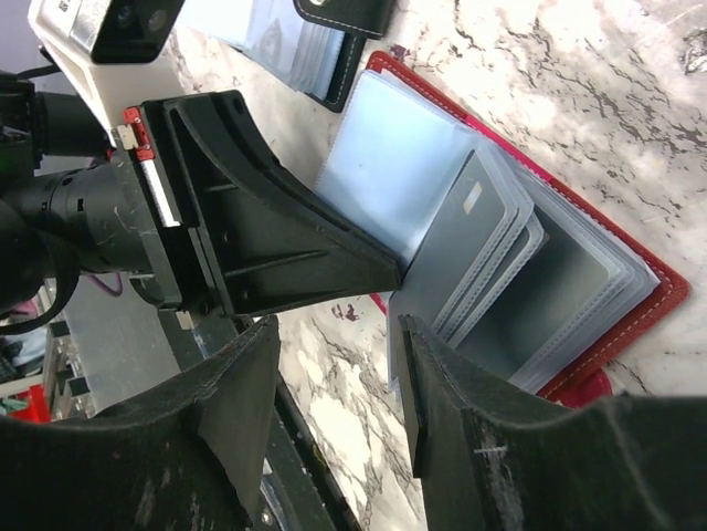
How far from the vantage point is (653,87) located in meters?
0.136

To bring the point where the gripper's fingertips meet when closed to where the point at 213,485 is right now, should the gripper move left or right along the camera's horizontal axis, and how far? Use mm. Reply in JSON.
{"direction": "left", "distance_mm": 21}

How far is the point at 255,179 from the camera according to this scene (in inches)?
7.33

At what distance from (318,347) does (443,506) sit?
0.199 metres

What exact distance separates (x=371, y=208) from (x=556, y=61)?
0.311ft

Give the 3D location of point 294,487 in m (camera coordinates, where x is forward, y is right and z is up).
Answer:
(0.322, -0.047, -0.163)

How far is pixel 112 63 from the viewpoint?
173 millimetres

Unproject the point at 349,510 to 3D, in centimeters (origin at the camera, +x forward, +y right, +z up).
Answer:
(28.1, -0.5, -15.8)

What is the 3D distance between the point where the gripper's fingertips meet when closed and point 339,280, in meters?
0.055

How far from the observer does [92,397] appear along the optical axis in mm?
720

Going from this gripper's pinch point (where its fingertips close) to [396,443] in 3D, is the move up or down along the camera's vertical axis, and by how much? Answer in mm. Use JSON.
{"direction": "down", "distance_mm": 77}

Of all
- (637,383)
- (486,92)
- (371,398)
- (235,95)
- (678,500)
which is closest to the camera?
(678,500)

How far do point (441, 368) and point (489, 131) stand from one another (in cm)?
11.5

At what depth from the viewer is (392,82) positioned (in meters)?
0.190

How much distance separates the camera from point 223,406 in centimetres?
8.8

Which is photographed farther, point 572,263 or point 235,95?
point 235,95

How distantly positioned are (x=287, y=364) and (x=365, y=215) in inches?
5.59

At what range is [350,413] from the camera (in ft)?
0.862

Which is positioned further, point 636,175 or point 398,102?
point 398,102

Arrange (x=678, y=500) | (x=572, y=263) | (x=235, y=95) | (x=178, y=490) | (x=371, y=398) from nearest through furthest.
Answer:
(x=678, y=500)
(x=178, y=490)
(x=572, y=263)
(x=235, y=95)
(x=371, y=398)

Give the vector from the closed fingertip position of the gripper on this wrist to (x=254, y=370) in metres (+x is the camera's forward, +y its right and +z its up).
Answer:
(-0.038, -0.021, -0.007)

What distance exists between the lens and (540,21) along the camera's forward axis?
0.511 ft

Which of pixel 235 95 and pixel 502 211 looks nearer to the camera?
pixel 502 211

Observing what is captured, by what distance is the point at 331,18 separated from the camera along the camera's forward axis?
187 millimetres

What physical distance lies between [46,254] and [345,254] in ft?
0.454

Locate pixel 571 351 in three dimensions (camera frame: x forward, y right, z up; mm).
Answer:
(140, 70, -27)

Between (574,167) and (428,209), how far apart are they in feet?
0.202
